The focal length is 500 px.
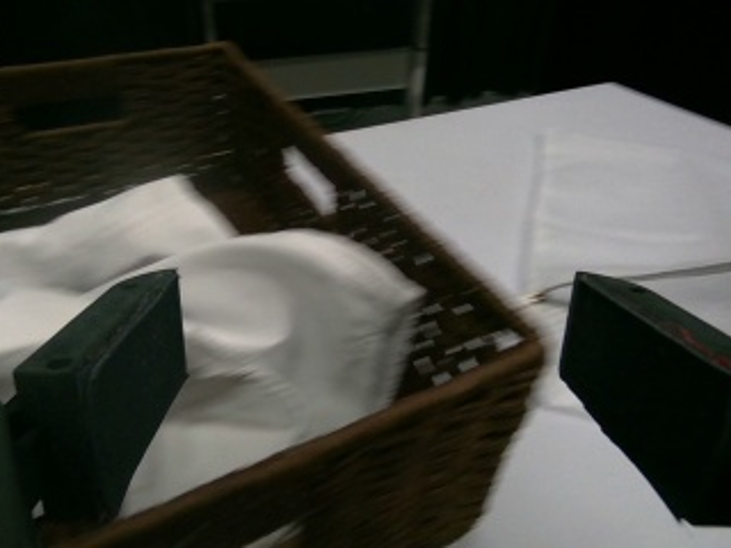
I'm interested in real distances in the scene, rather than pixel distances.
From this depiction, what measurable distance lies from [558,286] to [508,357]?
0.226 metres

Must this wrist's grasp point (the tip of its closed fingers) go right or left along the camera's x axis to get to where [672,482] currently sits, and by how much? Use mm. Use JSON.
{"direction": "right", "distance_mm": 45}

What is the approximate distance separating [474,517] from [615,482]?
8.4 cm

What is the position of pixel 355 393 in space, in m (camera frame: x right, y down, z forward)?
(-0.005, 0.049, 0.203)

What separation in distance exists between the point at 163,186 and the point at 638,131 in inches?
21.65

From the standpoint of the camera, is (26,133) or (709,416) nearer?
(709,416)

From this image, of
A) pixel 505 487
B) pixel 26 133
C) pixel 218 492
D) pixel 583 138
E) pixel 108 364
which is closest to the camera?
pixel 108 364

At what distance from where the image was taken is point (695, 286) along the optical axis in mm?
372

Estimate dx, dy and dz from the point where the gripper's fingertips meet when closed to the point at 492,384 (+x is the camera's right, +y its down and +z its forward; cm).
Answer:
(3.9, 2.7, 4.5)

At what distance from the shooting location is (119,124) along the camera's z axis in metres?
0.390

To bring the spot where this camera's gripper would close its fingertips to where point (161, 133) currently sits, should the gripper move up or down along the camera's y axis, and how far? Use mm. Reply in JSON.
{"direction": "up", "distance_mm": 127}

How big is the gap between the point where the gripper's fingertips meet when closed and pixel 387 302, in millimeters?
85

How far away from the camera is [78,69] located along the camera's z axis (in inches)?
13.99

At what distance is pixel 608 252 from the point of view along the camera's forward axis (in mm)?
401

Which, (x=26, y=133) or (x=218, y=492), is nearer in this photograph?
(x=218, y=492)

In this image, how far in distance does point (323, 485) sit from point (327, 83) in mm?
1686

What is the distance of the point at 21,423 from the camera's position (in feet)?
0.203

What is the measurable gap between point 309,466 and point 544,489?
0.162 metres

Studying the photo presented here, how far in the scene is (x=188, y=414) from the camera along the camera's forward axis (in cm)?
18.6

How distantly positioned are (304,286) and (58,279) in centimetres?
14.2

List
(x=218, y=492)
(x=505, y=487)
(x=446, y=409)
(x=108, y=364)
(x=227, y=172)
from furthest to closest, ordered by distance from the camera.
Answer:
(x=227, y=172), (x=505, y=487), (x=446, y=409), (x=218, y=492), (x=108, y=364)

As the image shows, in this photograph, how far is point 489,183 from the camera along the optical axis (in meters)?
0.482

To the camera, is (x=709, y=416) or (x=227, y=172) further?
(x=227, y=172)

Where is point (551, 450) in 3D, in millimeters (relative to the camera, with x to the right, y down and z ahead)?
(96, 92, 265)

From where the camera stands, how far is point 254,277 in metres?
0.209

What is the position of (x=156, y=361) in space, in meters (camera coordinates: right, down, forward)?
(-0.036, 0.015, 0.083)

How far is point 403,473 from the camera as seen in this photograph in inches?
6.45
